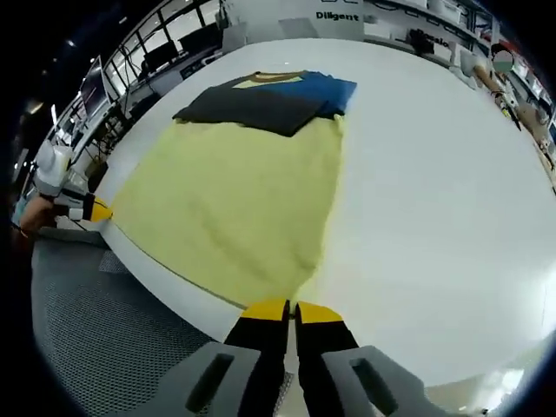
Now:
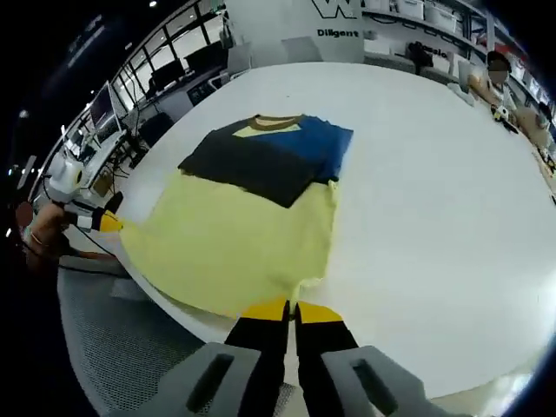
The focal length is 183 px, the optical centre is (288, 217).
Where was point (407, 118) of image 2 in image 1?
[409, 87]
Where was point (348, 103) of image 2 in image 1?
[349, 69]
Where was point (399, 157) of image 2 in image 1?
[404, 117]
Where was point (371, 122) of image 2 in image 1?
[373, 86]
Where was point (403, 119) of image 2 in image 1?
[406, 88]
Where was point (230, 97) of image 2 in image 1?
[225, 66]
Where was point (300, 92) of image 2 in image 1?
[298, 59]
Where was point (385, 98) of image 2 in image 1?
[387, 69]
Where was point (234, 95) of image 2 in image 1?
[229, 64]
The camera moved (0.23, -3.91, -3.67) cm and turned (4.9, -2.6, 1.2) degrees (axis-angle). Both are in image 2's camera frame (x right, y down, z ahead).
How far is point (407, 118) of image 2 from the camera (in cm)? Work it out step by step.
Match in image 1: (409, 87)
Lens distortion: too large to triangulate
Depth by eye ≈ 28.9 cm
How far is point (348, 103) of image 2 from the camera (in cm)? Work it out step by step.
Match in image 1: (349, 69)
Lens distortion: too large to triangulate
Depth by eye ≈ 33.9 cm
